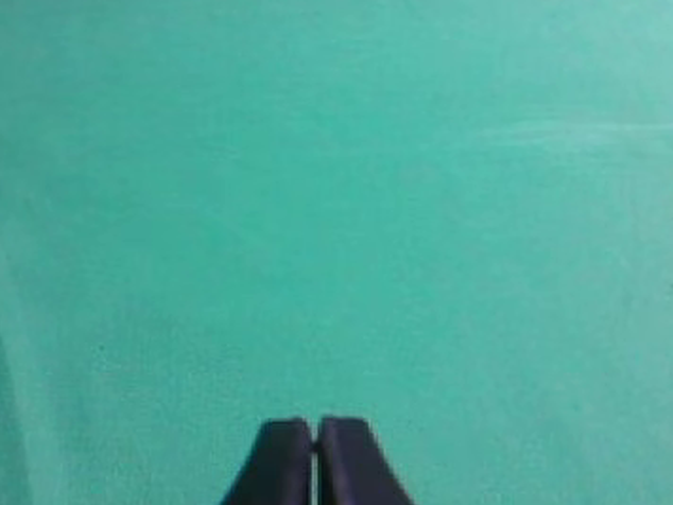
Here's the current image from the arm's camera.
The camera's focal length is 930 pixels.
Relative to the camera, pixel [388, 263] sits at a depth of 340 mm.
Going straight from pixel [84, 330] to pixel [594, 430] covers 172 mm.
The actual distance between pixel [388, 263] and pixel [619, 435] is close to 101 mm.
The distance between the lens and pixel [560, 434] is 283 mm.
From the camera's viewpoint, the closer of pixel [634, 120] and pixel [84, 330] is pixel [84, 330].
From the viewpoint of this photo, pixel [594, 430] is 284 mm away.
For pixel [643, 180] versus pixel [619, 435], the deeper object is pixel [643, 180].
